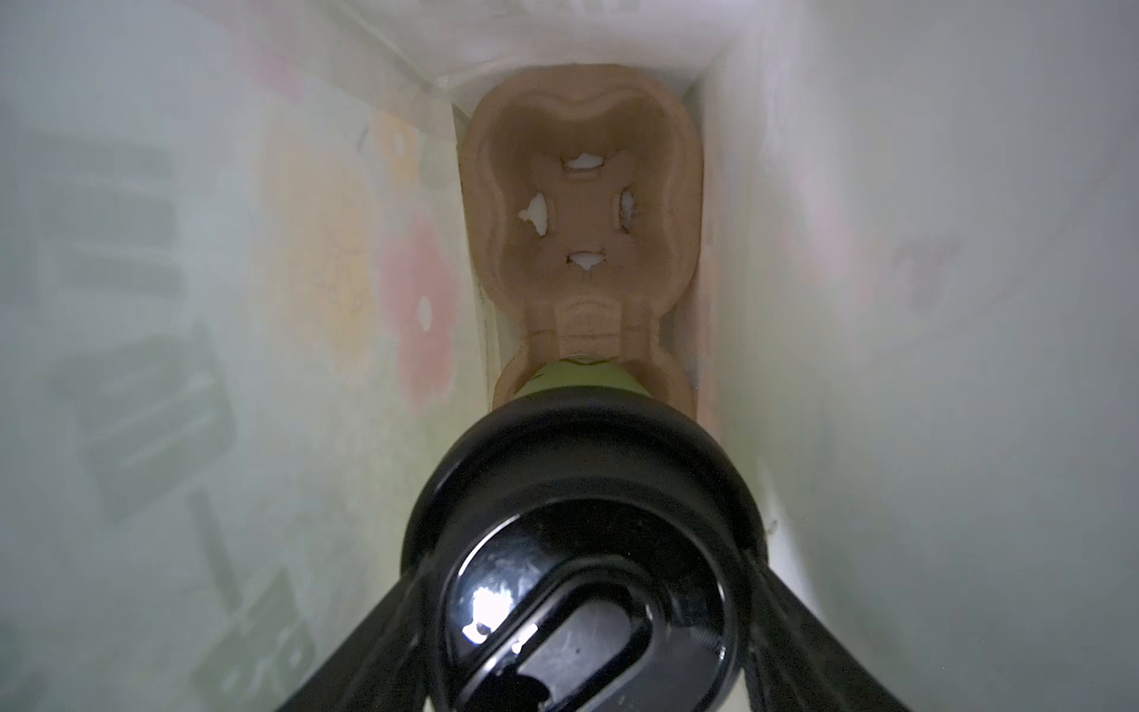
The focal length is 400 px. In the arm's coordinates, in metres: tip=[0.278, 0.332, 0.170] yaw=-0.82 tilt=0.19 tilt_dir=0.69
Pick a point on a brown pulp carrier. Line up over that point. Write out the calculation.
Brown pulp carrier: pixel (586, 123)
Spot straight below the gripper: (581, 579)
Error right in the picture ≈ 0.004 m
Error up in the picture ≈ 0.118 m
Picture right, in the arm's axes = (cos(yaw), sin(yaw)) = (cos(-0.82), sin(-0.82)) = (0.682, -0.731)
Picture up, in the arm's axes = (-sin(yaw), cos(yaw)) = (0.731, 0.682)
Move = error right · picture right + error up · picture up = 0.004 · (0.682, -0.731) + 0.118 · (0.731, 0.682) = (0.089, 0.078) m
Target = tip + move = (0.278, 0.332) + (0.089, 0.078) = (0.367, 0.410) m
Distance to move = √(0.089² + 0.078²) = 0.118 m
Lined up to begin with (within 0.02 m)? 0.118 ≥ 0.02, so no
